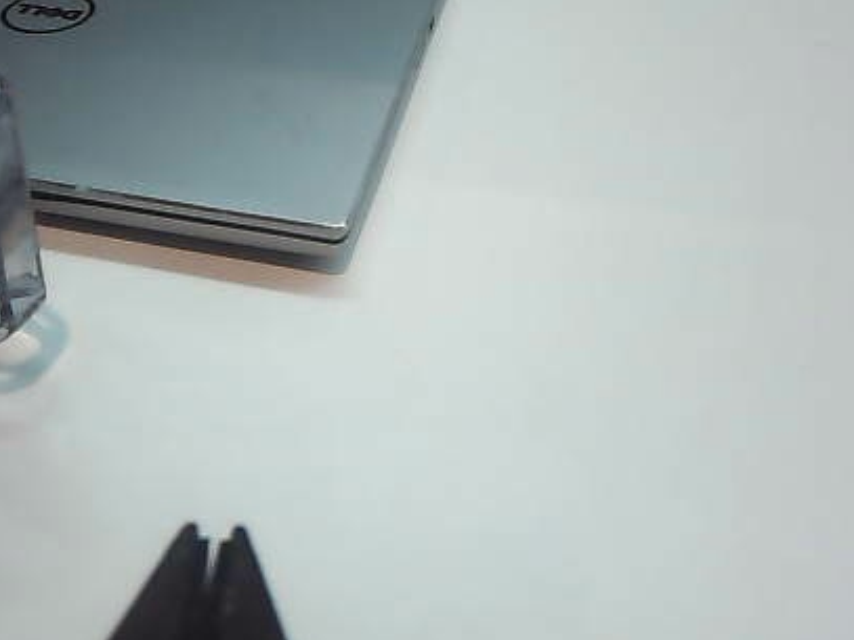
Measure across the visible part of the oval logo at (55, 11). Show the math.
Real size ≈ 4.0 cm
Endpoints: (1, 20), (94, 5)
Size in pixels = √((94 - 1)² + (20 - 5)²) = 94 px
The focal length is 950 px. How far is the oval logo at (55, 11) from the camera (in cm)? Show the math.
Depth = focal length · real size / size in pixels = 950 · 4.0 / 94 = 40.4 cm
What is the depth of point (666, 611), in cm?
21.6
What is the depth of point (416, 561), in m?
0.227
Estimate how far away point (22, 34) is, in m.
0.400
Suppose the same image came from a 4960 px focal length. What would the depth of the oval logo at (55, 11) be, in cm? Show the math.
Depth = focal length · real size / size in pixels = 4960 · 4.0 / 94 = 211.1 cm
